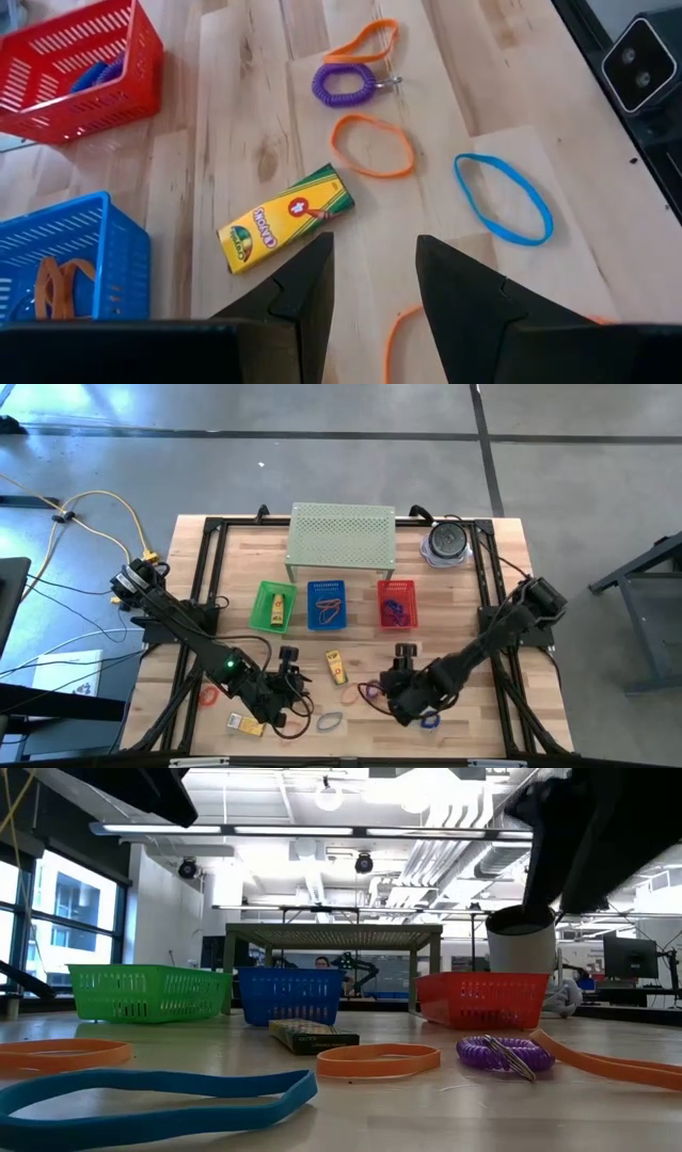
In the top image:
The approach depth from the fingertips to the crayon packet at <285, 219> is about 13 centimetres.
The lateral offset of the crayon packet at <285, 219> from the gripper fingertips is 5 centimetres left.
